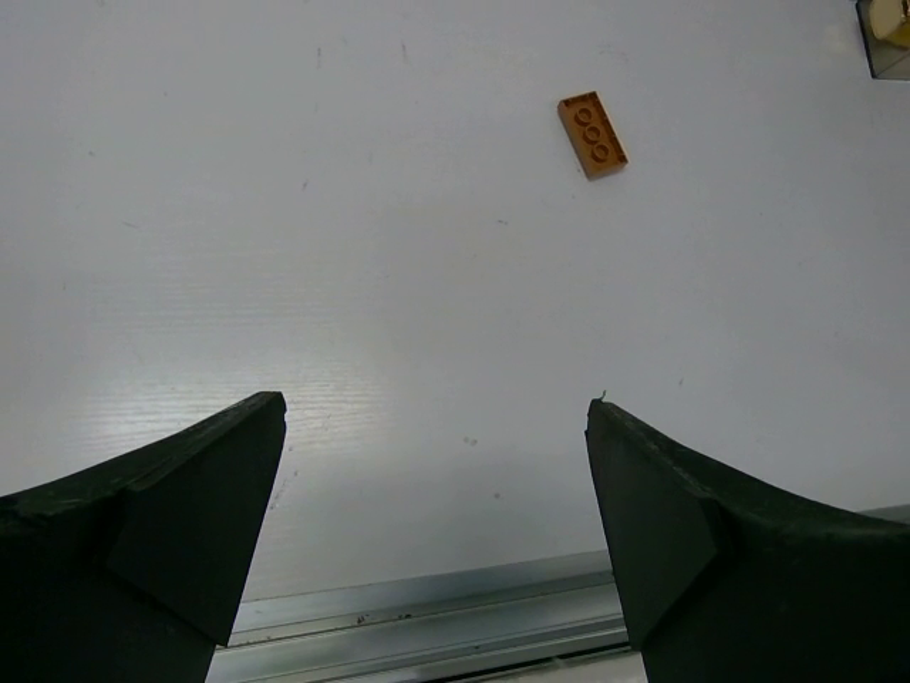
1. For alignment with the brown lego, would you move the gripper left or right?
right
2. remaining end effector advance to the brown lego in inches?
13.0
